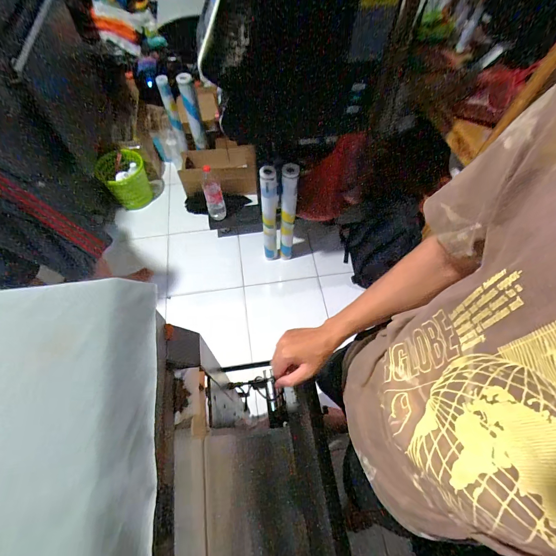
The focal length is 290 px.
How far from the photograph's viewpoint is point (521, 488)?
0.224 meters

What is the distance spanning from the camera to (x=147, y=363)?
0.929ft

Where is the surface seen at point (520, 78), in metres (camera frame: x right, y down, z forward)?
(0.739, -0.609, 0.893)

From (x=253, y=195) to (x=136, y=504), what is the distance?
1669mm

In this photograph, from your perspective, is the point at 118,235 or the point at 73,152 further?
the point at 118,235

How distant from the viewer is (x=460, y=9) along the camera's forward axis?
121.3 cm

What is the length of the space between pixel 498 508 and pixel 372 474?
12.50 inches

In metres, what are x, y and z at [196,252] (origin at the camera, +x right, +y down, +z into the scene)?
(-0.453, -0.141, 1.625)

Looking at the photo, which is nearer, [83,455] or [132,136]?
[83,455]

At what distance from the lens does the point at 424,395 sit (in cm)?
34.8

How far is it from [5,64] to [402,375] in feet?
4.593

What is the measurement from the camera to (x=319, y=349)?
0.501 meters

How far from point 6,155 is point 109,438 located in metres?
1.434

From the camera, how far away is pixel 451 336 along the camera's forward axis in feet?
1.011

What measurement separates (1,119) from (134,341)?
4.423ft

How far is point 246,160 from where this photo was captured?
1717 mm

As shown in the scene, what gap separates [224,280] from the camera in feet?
5.021

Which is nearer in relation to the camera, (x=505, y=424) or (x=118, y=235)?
(x=505, y=424)

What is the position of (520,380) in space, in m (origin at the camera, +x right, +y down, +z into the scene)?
(0.193, 0.081, 0.233)

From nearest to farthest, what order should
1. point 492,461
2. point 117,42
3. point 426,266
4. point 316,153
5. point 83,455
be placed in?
point 83,455 → point 492,461 → point 426,266 → point 316,153 → point 117,42

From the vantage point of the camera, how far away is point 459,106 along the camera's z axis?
3.144 feet

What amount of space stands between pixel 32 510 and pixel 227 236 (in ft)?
4.905

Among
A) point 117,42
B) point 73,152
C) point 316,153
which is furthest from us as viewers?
point 117,42
